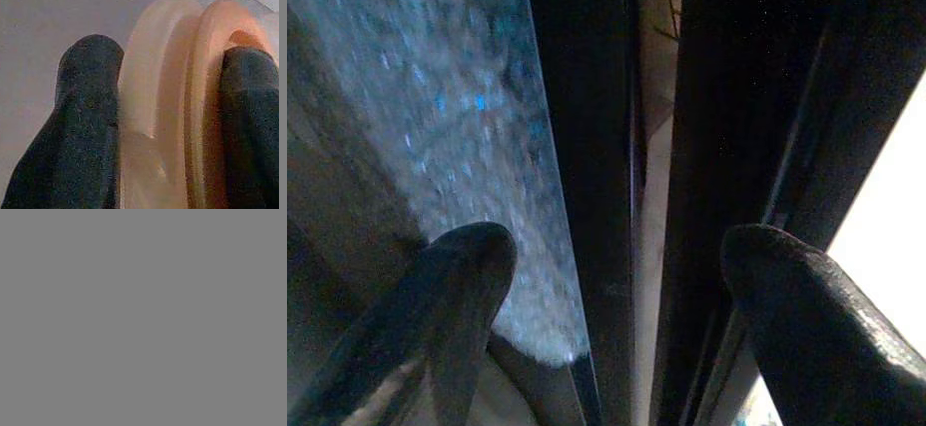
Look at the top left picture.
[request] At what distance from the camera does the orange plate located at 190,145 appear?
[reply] approximately 7.4 cm
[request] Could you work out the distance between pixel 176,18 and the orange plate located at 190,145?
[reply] approximately 3.3 cm
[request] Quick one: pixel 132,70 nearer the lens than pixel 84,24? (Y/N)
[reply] Y
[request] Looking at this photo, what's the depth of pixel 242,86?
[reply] approximately 7.7 cm
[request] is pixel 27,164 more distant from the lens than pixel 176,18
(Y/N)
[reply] N
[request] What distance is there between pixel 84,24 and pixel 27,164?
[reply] approximately 60.6 cm
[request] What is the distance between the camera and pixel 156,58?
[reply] approximately 8.5 cm
